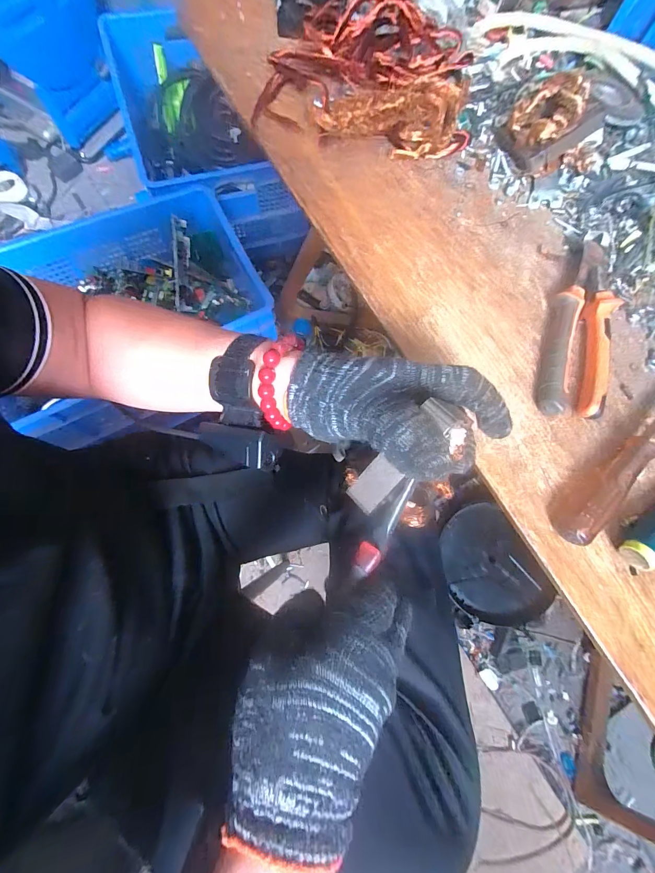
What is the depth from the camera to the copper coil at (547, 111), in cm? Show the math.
Edge pixels: (509, 134), (590, 83)
True size across the line of sight: about 10.1 cm
Size in the image = sqrt((590 - 509)^2 + (134 - 83)^2) = 96 px
Focal length: about 340 px
Distance from the camera = focal length * true size / size in the image = 340 * 10.1 / 96 = 35.8 cm
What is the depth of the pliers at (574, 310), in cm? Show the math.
Edge pixels: (590, 240), (558, 415)
True size across the line of sight: about 17.5 cm
Size in the image = sqrt((590 - 558)^2 + (415 - 240)^2) = 178 px
Distance from the camera = focal length * true size / size in the image = 340 * 17.5 / 178 = 33.4 cm
